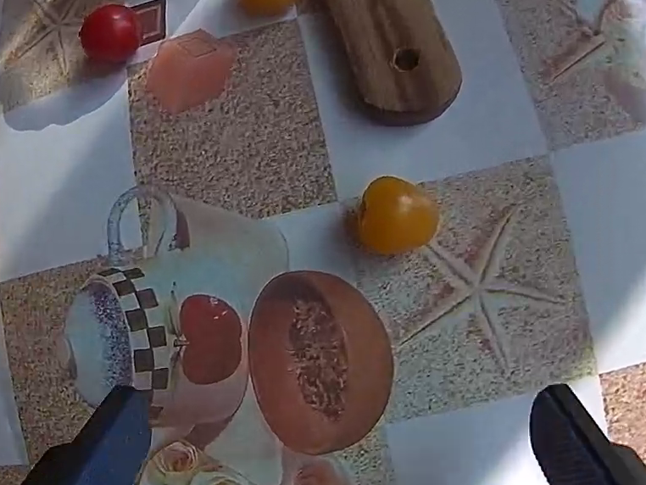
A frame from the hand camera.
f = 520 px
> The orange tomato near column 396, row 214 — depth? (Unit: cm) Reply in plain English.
The orange tomato near column 396, row 214 lies at roughly 13.3 cm from the camera.
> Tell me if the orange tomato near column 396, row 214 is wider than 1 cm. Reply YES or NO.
YES
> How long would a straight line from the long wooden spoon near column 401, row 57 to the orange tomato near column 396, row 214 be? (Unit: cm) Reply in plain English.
The distance from the long wooden spoon near column 401, row 57 to the orange tomato near column 396, row 214 is 5.1 cm.
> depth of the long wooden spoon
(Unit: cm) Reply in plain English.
The z-distance from the camera to the long wooden spoon is 14.8 cm.
